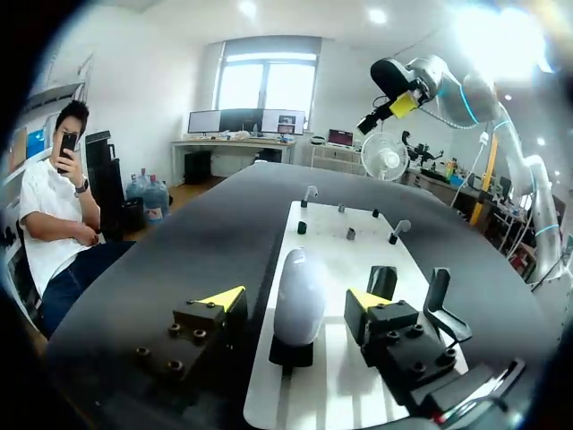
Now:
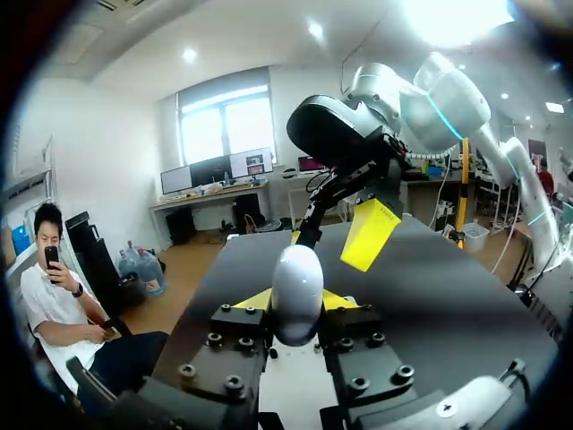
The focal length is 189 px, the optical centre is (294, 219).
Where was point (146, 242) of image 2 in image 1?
[159, 174]
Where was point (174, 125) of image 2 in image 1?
[214, 71]
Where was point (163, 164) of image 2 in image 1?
[195, 104]
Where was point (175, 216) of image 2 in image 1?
[194, 156]
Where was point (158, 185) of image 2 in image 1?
[184, 123]
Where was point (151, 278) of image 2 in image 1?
[156, 206]
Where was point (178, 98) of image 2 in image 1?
[225, 47]
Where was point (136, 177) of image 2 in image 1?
[165, 111]
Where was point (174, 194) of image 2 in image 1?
[198, 134]
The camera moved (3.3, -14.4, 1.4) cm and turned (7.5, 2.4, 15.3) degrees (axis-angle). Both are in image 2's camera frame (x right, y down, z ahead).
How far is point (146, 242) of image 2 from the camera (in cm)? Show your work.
Match in image 1: (159, 174)
Lens distortion: too large to triangulate
Depth by eye ≈ 198.6 cm
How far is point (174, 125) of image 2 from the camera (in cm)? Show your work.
Match in image 1: (214, 71)
Lens distortion: too large to triangulate
Depth by eye ≈ 236.5 cm
